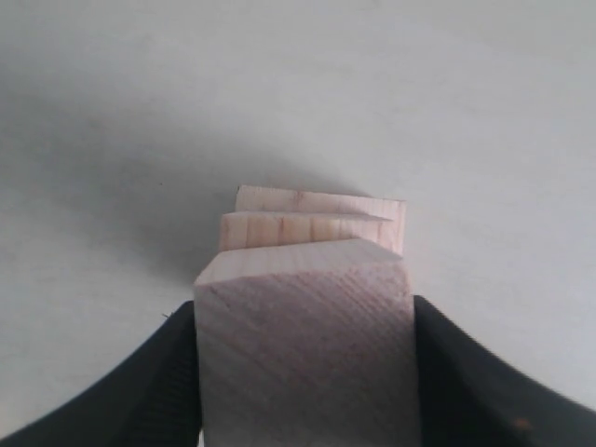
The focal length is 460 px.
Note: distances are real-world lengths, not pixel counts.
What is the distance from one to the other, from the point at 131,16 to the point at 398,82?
17.2 centimetres

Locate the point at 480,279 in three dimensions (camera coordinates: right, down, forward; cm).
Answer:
(11.4, 4.6, 28.5)

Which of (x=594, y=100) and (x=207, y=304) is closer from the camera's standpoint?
(x=207, y=304)

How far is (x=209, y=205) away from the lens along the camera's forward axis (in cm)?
29.1

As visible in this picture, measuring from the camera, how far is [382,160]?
0.286 meters

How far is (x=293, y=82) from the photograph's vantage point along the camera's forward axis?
288 mm

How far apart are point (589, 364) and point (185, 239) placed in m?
0.262

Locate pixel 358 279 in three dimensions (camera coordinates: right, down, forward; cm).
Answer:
(1.4, 1.6, 10.2)

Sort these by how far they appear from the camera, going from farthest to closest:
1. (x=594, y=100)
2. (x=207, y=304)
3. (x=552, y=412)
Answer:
1. (x=594, y=100)
2. (x=207, y=304)
3. (x=552, y=412)

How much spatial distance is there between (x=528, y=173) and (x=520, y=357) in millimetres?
113

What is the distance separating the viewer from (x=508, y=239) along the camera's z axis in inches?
11.19

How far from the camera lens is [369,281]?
103 millimetres

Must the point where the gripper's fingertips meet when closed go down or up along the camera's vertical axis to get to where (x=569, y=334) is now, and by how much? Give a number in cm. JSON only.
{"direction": "down", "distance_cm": 4.5}

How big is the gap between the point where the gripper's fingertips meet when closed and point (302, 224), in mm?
41

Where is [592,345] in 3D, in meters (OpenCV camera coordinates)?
(0.181, 0.086, 0.284)

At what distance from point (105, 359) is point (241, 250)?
199 millimetres

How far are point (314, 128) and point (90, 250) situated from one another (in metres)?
0.162

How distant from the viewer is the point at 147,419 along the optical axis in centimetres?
6.9

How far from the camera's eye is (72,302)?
0.295m

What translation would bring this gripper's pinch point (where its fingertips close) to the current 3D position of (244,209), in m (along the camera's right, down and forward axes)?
(-0.025, -0.032, 0.088)

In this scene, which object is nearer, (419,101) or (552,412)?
(552,412)

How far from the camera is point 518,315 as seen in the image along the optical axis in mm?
285

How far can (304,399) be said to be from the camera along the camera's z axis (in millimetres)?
100

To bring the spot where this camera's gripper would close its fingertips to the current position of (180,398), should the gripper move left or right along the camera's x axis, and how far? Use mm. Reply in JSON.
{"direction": "left", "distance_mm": 21}

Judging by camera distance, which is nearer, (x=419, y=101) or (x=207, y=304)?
(x=207, y=304)

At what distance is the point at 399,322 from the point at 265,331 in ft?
0.098

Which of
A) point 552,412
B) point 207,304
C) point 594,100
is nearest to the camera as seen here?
point 552,412
